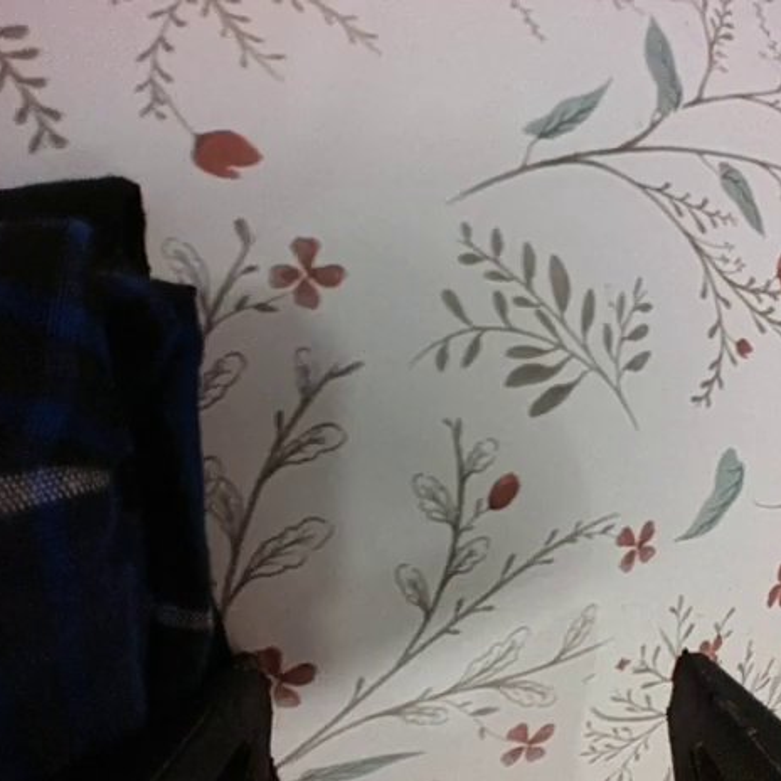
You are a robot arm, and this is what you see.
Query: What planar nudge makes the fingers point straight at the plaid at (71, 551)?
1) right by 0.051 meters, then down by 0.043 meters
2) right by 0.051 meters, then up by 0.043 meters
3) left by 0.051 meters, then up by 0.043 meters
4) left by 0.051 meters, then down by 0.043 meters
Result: 3
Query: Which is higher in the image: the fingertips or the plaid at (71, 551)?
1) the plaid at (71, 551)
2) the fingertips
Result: 1
